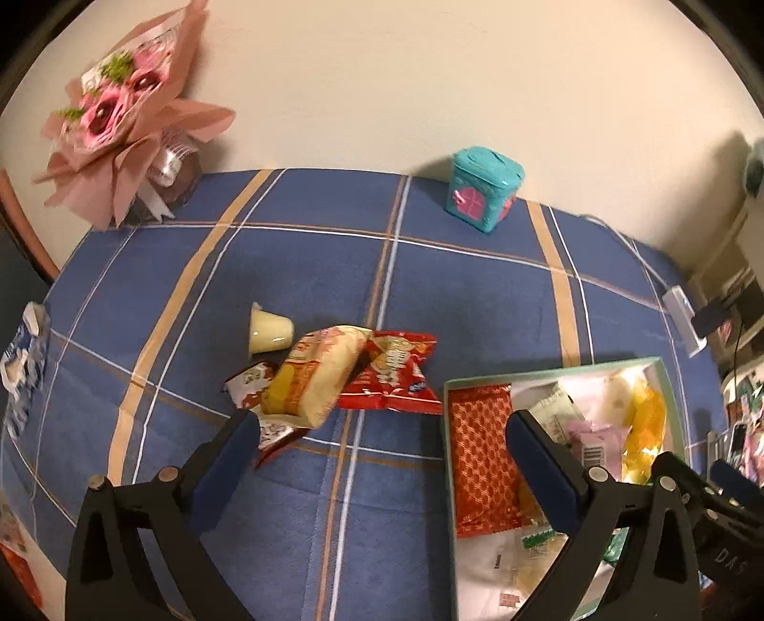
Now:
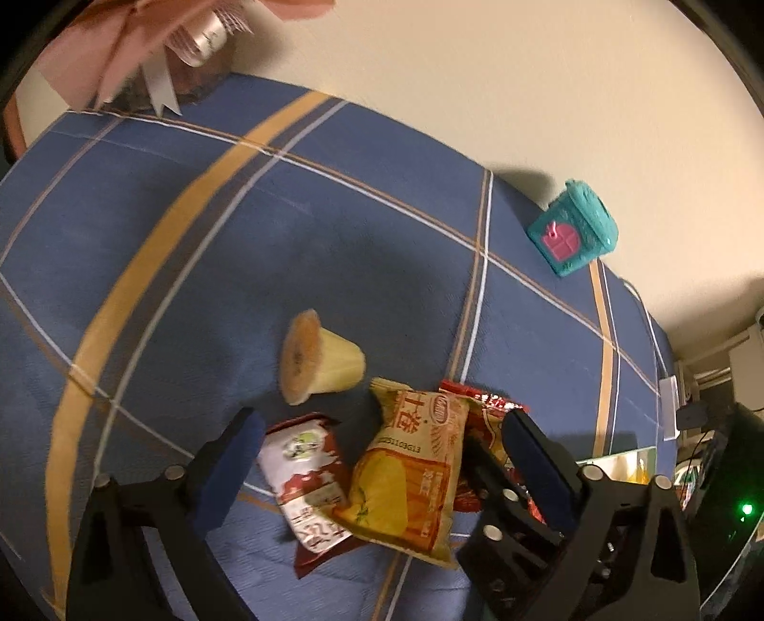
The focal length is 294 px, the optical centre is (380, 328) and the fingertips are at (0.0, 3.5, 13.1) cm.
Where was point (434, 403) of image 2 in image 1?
[320, 333]
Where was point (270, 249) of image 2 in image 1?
[240, 282]
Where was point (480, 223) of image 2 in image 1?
[392, 218]
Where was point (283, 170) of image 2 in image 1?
[244, 234]
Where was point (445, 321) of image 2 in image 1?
[357, 292]
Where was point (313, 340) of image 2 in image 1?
[251, 316]
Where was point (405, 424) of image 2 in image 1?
[300, 347]
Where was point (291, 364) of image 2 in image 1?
[249, 337]
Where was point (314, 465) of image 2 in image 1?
[259, 387]
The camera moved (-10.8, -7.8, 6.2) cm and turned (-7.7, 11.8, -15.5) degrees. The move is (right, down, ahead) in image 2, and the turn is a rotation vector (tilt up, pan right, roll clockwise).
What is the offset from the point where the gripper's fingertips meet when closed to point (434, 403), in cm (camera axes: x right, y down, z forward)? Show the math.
Match in image 1: (320, 333)
Lens distortion: small
With the camera's turn undone = (320, 333) rotated by (7.7, -11.8, 15.5) degrees = (259, 267)
Shift in x = 259 − 434 = -175 px
Pixels from centre = 259 − 380 = -121 px
Depth = (focal length × move right − pixels from centre × move ahead) ÷ shift = (294 × (-10.8) − (-121) × 6.2) ÷ (-175) = (-3175.2 − (-750.2)) ÷ (-175) = -2425 ÷ (-175) = 13.9 cm
Right of the camera ≈ 2.7 cm
Down from the camera ≈ 3.7 cm
From the fingertips = (right, down, depth) − fingertips = (2.7, 3.7, 13.9) − (0.0, 3.5, 13.1) = (2.7, 0.2, 0.8) cm
Is that point where the fingertips would close? maybe
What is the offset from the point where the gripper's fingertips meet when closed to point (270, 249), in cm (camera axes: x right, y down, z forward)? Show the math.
Match in image 1: (240, 282)
Lens distortion: too large to triangulate
Depth ≈ 17.9 cm
Right of the camera ≈ -7.3 cm
Down from the camera ≈ -5.2 cm
From the fingertips = (right, down, depth) − fingertips = (-7.3, -5.2, 17.9) − (0.0, 3.5, 13.1) = (-7.3, -8.7, 4.8) cm
Is that point where the fingertips would close? no
